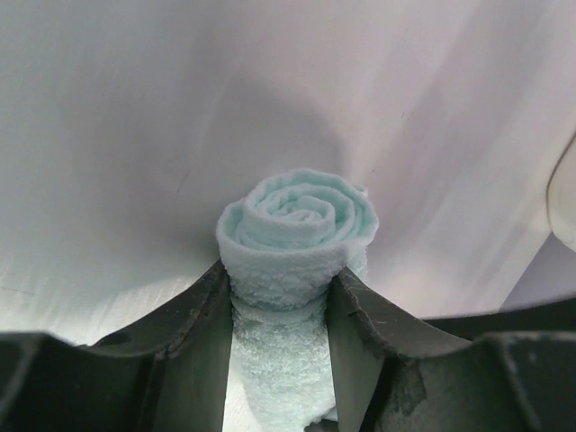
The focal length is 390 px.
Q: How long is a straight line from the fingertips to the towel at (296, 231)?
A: 2.9 cm.
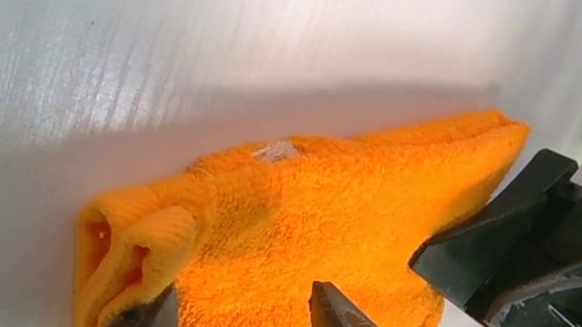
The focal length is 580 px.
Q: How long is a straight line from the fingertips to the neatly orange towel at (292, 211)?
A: 3.5 cm.
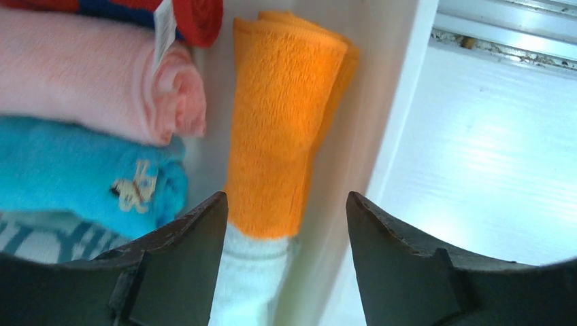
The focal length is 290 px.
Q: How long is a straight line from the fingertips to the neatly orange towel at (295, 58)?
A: 7.2 cm.
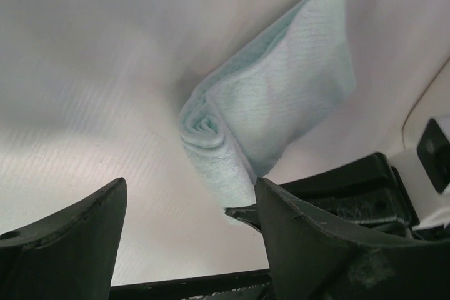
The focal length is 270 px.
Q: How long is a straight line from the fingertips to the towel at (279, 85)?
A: 12.3 cm.
